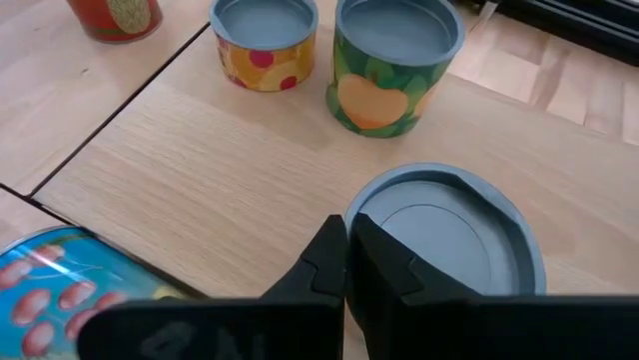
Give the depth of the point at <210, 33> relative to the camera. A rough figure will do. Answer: About 22 cm from the camera.
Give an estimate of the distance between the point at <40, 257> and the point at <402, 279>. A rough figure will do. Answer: roughly 15 cm
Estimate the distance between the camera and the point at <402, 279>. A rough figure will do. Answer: Approximately 6 cm.
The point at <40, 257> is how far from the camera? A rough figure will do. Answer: Estimated at 13 cm.
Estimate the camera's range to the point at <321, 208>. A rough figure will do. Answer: It's roughly 17 cm from the lens.
